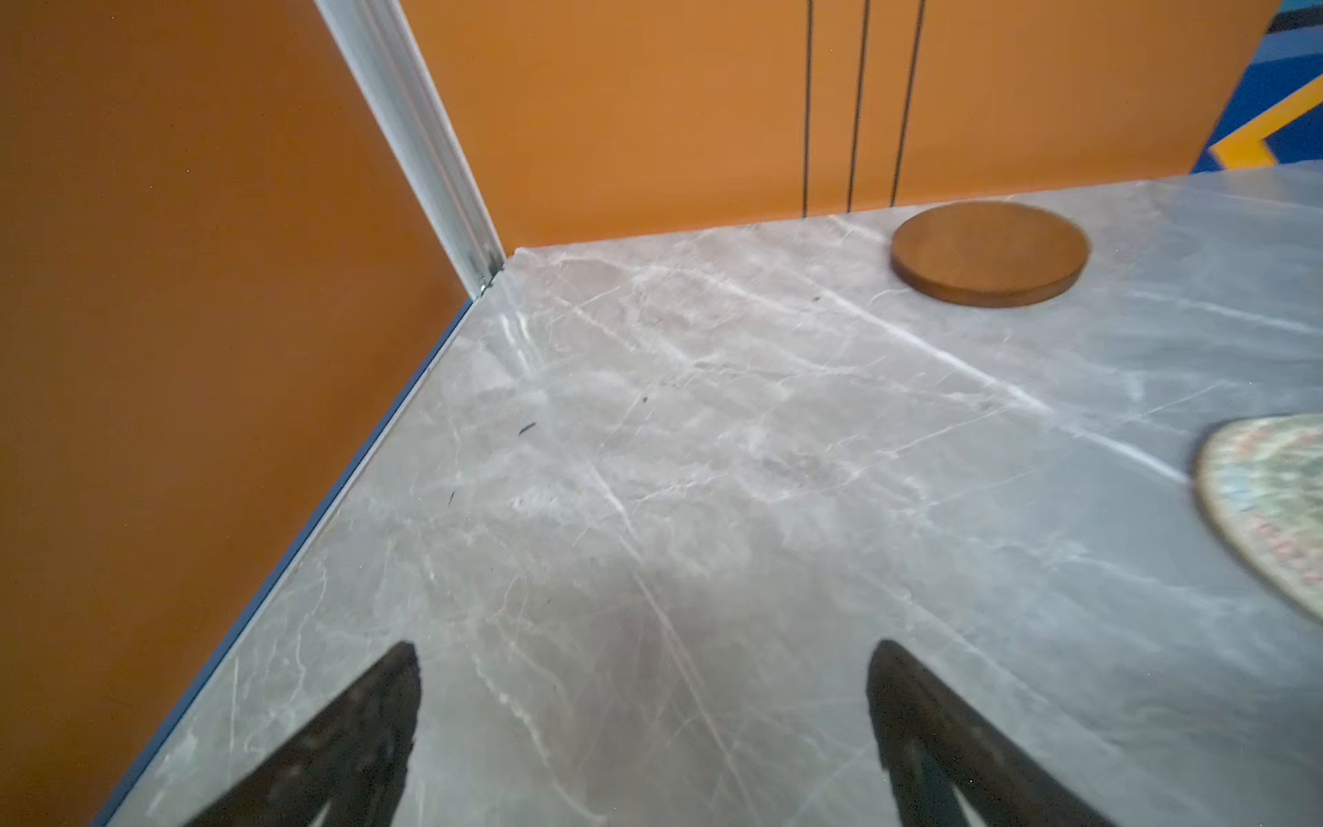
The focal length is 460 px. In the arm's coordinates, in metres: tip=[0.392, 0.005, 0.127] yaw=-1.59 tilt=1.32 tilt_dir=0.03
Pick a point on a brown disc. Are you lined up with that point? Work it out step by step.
Brown disc: at (989, 253)
Where the gripper would land if it went straight down: (697, 792)
Gap right in the image ~ 0.217 m
Gap up in the image ~ 0.244 m
Image right, in the arm's axes = (cos(yaw), sin(yaw)) = (cos(-1.59), sin(-1.59)) = (-0.019, -1.000)
Image up, in the arm's axes = (-sin(yaw), cos(yaw)) = (1.000, -0.019)
Move = gap right * image right + gap up * image up = 0.217 * (-0.019, -1.000) + 0.244 * (1.000, -0.019) = (0.240, -0.222) m
Target = tip + move = (0.392, 0.005) + (0.240, -0.222) = (0.632, -0.217) m
Length of the move = sqrt(0.240**2 + (-0.222)**2) = 0.327 m
Lined up (within 0.02 m)? 0.327 >= 0.02, so no
